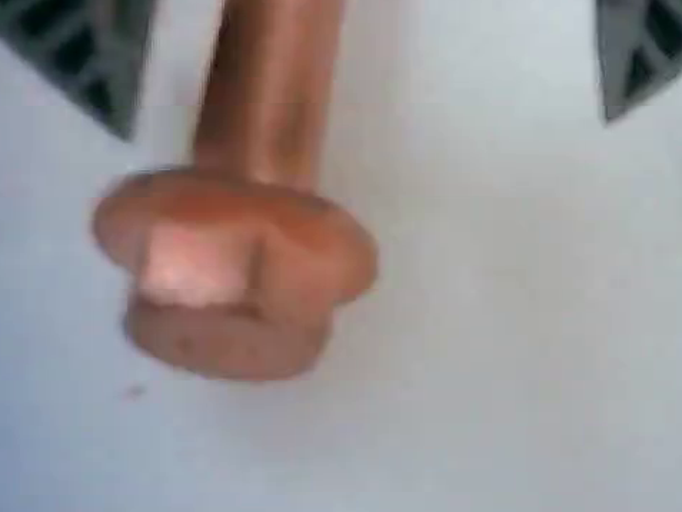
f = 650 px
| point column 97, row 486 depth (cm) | 17.1 |
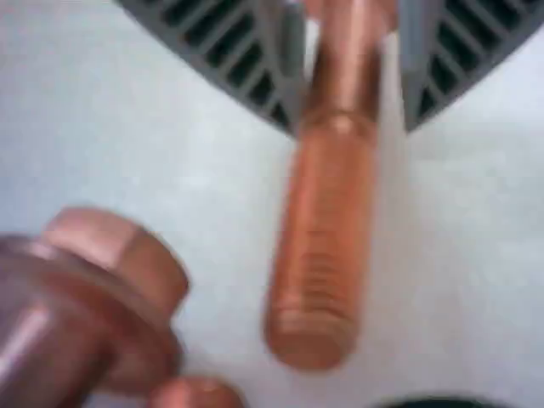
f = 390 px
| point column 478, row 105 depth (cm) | 10.2 |
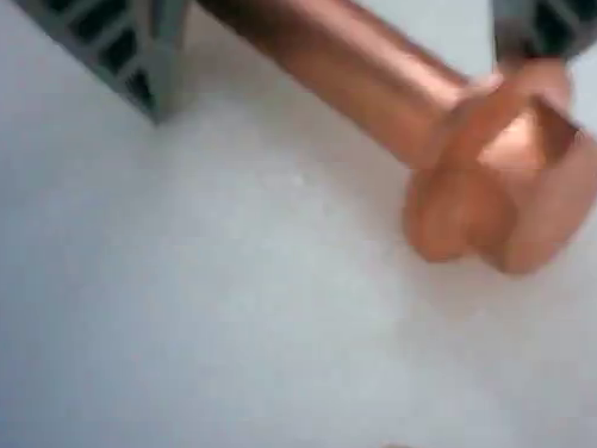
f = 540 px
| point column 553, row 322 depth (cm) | 12.3 |
